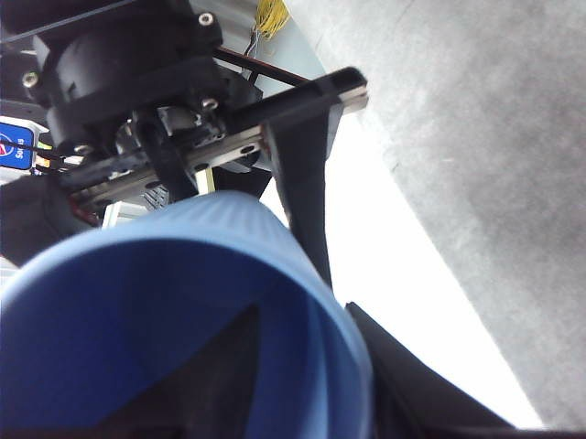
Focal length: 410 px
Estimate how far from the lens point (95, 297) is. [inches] About 4.7 inches.
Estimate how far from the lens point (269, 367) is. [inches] About 5.5 inches.
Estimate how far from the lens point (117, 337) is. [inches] About 5.1 inches.
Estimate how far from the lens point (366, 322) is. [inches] About 4.3 inches.
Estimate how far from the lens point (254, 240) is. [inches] About 2.9 inches.
